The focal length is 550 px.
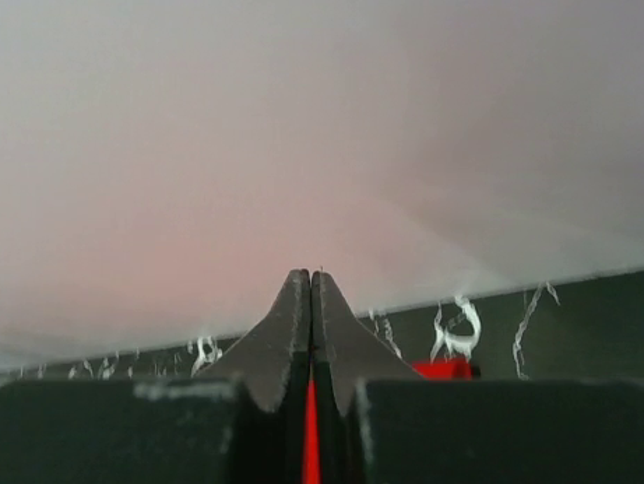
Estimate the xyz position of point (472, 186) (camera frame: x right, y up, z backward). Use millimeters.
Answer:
(51, 19, -186)

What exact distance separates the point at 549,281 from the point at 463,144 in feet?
0.393

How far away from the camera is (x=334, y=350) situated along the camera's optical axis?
0.307 ft

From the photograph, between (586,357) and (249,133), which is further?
(586,357)

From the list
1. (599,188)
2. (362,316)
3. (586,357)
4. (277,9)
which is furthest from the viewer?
(362,316)

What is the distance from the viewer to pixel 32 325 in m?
0.462

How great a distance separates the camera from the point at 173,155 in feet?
0.612

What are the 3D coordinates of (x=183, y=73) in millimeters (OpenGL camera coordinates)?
(-38, 46, -146)

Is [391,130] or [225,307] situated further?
[225,307]

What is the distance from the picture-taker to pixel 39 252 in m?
0.291

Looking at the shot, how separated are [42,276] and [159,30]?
0.805ft

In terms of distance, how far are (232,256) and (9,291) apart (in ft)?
0.654

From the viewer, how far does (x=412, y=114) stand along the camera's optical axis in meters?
0.153

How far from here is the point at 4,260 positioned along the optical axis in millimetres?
309

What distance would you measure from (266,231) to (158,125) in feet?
0.260

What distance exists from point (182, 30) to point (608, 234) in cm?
17.0

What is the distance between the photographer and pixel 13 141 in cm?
18.7

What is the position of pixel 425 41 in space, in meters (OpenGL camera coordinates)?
(0.024, 0.048, -0.127)

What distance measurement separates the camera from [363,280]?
11.00 inches

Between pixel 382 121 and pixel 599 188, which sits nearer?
pixel 382 121

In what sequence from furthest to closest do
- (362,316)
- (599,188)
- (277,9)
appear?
(362,316)
(599,188)
(277,9)

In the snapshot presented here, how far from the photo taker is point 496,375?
0.257m

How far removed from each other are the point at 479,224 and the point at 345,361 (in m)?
0.139
